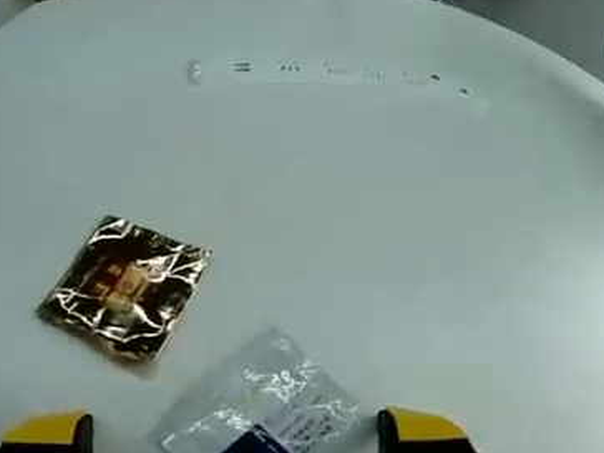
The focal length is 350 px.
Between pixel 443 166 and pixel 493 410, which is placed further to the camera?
pixel 443 166

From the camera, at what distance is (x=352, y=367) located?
0.14 meters

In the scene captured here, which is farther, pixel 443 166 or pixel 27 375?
pixel 443 166

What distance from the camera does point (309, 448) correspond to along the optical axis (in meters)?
0.11

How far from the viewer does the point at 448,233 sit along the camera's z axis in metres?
0.19

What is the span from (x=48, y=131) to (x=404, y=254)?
25.9 cm

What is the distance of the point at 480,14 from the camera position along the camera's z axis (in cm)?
229.3

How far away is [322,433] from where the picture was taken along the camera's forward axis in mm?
117

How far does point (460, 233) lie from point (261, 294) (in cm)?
12.6

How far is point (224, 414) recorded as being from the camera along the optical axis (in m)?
0.12

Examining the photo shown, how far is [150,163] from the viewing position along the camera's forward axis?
0.20 meters

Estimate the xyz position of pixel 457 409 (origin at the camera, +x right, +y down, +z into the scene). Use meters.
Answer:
(0.073, 0.077, 0.130)

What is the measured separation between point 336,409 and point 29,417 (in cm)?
12.9

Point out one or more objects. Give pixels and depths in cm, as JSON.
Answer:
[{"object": "silver sachet", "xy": [264, 433], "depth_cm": 11.4}]

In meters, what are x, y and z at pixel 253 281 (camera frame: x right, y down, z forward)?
(-0.022, 0.025, 0.155)

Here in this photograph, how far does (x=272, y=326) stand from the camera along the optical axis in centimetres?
14.3

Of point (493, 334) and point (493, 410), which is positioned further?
point (493, 334)

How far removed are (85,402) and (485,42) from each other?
766 mm
